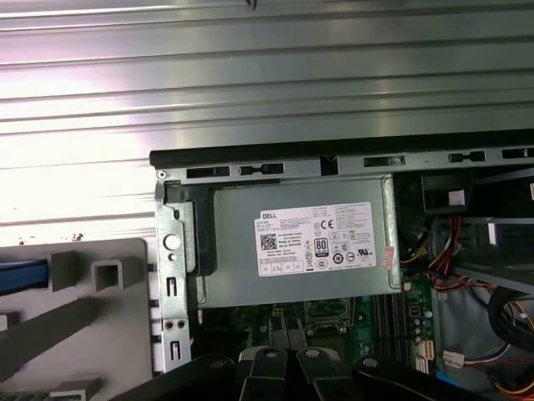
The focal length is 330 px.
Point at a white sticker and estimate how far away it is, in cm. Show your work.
Position in the image: (318, 238)
Edges: (256, 244), (373, 234)
Size in the image = sqrt((373 - 256)^2 + (244 - 234)^2) = 117 px
Physical size: about 7.7 cm
Depth = focal length * physical size / size in the image = 330 * 7.7 / 117 = 21.7 cm
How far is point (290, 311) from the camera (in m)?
0.350
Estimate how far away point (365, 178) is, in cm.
21.7
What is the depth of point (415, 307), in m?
0.350
